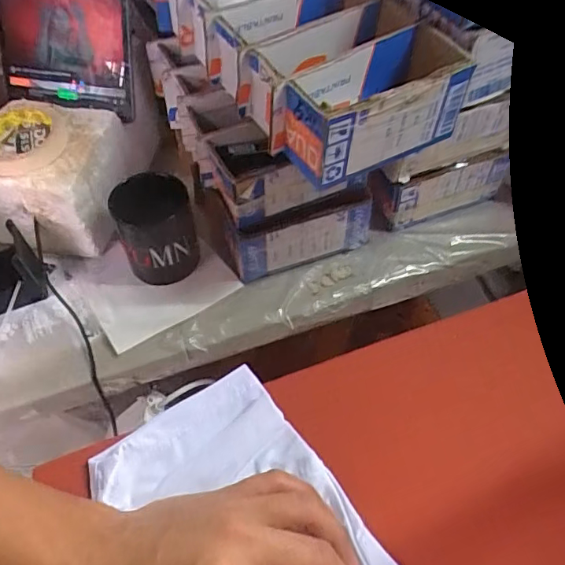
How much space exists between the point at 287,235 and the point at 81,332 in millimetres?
241

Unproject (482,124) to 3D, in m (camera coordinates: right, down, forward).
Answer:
(0.214, -0.169, 0.566)

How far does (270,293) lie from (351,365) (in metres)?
0.222

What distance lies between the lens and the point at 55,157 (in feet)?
1.822

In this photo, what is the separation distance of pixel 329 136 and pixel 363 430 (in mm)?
214

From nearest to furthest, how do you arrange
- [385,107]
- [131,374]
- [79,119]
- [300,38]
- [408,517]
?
[408,517]
[385,107]
[300,38]
[131,374]
[79,119]

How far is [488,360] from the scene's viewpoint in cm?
37.7

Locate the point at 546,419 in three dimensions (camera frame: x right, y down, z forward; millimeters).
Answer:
(182, 95, 365)

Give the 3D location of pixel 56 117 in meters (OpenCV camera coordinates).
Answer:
(-0.255, -0.186, 0.597)

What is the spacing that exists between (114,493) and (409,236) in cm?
44.2

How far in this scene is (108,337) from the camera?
54.9 cm

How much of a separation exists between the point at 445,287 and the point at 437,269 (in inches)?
1.30

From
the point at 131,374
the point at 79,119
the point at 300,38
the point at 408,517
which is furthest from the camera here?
the point at 79,119

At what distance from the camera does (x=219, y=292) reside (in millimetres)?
589

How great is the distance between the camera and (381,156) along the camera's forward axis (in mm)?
460

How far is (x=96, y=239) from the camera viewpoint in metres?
0.608

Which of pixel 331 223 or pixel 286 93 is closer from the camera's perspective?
pixel 286 93

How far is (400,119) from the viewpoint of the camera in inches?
17.15

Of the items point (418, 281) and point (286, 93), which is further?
point (418, 281)

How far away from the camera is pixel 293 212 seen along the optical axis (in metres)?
0.556

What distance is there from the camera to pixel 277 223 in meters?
0.566

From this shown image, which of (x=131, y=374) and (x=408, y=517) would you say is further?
(x=131, y=374)

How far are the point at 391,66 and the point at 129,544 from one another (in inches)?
17.20
